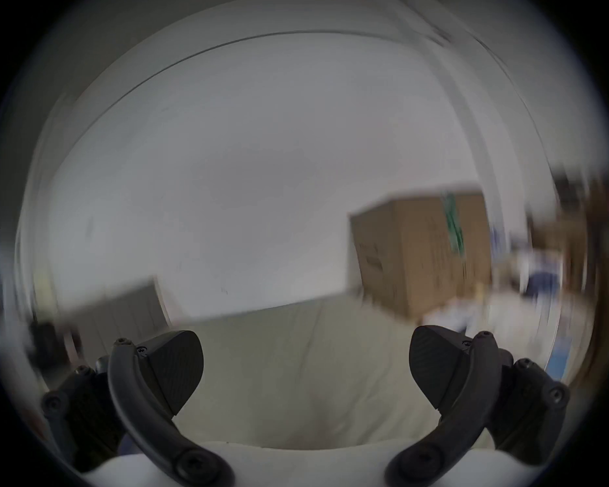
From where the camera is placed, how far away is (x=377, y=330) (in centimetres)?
60.2

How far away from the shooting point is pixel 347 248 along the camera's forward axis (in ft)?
3.89

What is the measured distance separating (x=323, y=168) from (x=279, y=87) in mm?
827

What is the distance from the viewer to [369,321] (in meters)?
0.69

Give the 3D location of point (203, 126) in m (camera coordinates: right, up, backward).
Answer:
(-0.788, 0.916, -1.127)

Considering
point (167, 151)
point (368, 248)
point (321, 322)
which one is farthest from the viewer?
point (167, 151)

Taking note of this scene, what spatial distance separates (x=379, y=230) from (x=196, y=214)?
45.01 inches

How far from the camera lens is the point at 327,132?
3.798ft

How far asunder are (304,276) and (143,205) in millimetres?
1406

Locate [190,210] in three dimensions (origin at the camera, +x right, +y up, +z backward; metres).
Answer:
(-0.802, 0.230, -1.136)

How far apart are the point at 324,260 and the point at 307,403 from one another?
0.89 m

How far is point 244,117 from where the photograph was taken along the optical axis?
1.14 metres

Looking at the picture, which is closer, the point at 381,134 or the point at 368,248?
the point at 368,248

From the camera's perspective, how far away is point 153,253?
1.13 meters

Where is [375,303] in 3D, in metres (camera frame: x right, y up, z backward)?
(0.349, -0.295, -0.842)

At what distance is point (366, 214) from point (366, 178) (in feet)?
1.50

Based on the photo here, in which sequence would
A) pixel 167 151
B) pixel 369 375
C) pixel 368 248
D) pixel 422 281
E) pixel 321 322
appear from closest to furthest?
1. pixel 369 375
2. pixel 422 281
3. pixel 321 322
4. pixel 368 248
5. pixel 167 151

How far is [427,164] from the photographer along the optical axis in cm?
118.0

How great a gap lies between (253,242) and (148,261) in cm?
91.8

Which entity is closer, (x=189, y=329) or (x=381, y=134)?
(x=189, y=329)

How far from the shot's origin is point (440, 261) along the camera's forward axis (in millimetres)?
570

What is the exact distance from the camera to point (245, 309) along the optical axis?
3.830 feet

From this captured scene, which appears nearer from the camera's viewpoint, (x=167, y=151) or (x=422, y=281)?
(x=422, y=281)
